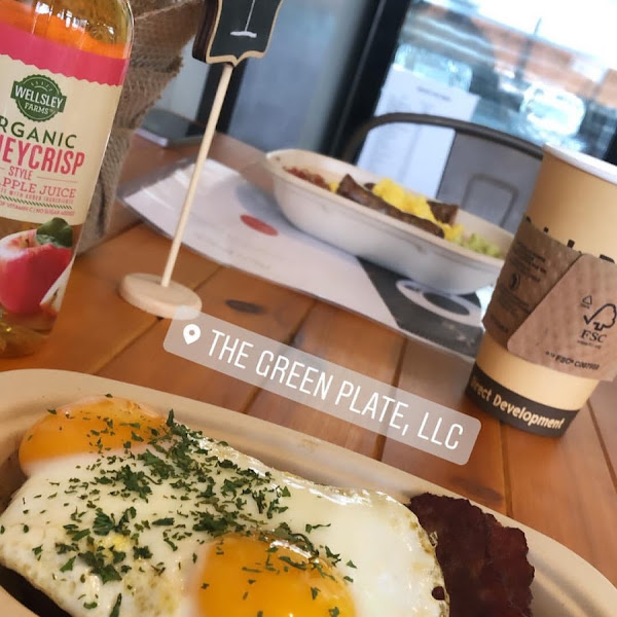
How much distance separates the camera from the white paper bowl @ (380,226)? In m, please. 0.899m.
Guess how far point (566,412) is from the lens. In m, please. 0.712m.
distance camera point (80,282)
In m, please. 0.699m.
Determine whether point (254,285) is positioned at a distance of less than 0.6m from the camera. (Y/N) N.
From this vantage point, how far off is point (66,465)? In m, please. 0.504m.
